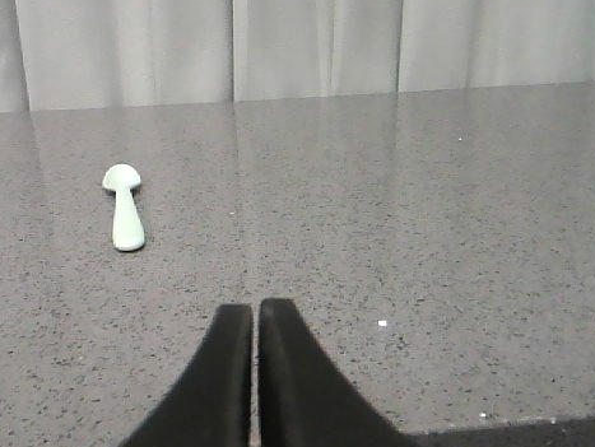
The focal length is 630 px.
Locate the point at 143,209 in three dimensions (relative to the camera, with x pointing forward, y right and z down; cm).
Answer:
(50.2, -12.4, -1.1)

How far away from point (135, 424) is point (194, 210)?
240 millimetres

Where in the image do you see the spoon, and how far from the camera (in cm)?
(124, 206), 47.9 cm

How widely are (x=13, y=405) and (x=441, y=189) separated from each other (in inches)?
14.52

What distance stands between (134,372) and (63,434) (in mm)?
47

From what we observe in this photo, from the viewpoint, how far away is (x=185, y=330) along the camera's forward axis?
34.5 centimetres

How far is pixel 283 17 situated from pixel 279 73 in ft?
0.243

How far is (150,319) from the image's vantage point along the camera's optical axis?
356 mm

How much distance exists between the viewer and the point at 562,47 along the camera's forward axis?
904 mm

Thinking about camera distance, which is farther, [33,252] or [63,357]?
[33,252]

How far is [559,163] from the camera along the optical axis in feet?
1.941

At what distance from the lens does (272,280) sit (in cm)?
39.5

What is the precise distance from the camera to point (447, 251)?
1.416 ft

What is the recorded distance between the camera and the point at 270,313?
112 mm

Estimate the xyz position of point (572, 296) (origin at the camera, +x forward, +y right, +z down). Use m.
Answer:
(0.380, 0.157, 0.041)

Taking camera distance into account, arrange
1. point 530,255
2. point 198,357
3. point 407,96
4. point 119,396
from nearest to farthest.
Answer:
point 198,357 → point 119,396 → point 530,255 → point 407,96

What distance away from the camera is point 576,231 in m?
0.458

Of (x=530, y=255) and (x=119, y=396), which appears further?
(x=530, y=255)
